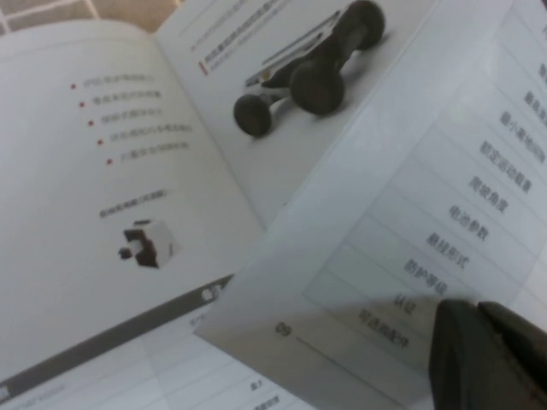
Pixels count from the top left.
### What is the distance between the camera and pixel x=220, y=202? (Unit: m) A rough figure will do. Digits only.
0.24

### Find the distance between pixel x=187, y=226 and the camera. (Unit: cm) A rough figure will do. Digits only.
22

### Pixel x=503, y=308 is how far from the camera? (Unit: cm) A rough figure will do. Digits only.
11

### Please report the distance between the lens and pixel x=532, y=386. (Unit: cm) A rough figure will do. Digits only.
8

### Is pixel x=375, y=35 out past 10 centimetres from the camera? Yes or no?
Yes

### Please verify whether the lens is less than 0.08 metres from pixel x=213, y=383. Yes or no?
No

